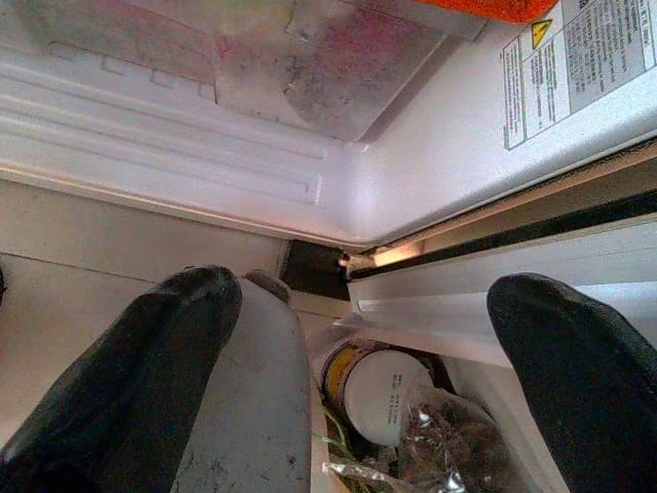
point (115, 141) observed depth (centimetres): 36.6
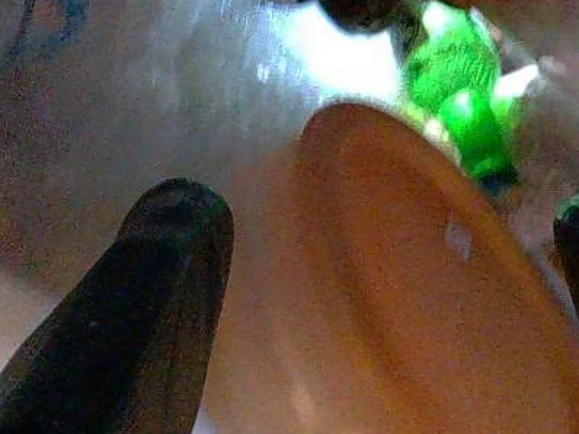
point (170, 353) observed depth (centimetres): 7.2
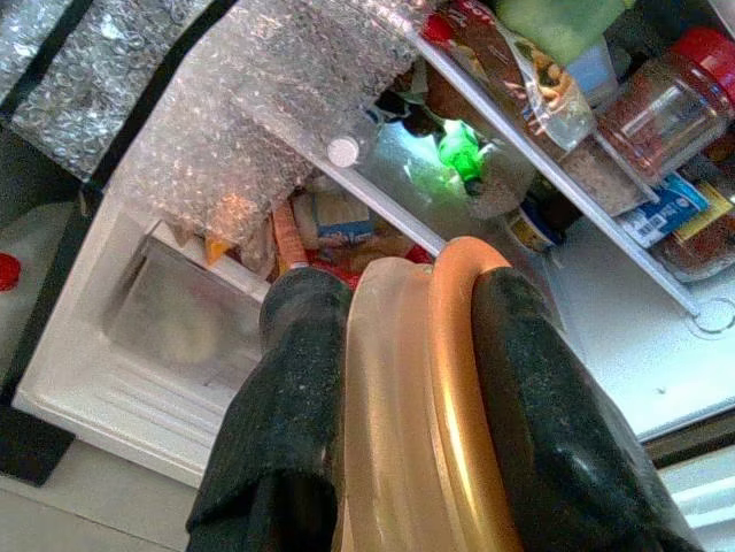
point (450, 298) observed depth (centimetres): 8.4
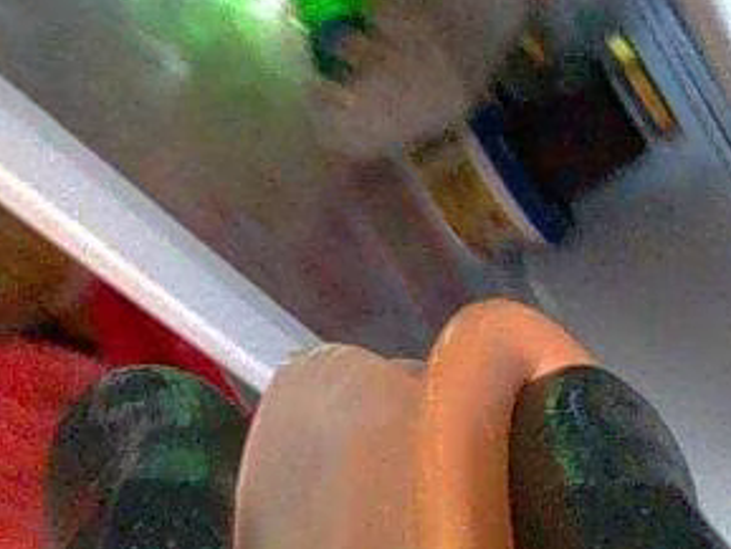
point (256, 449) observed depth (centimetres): 8.6
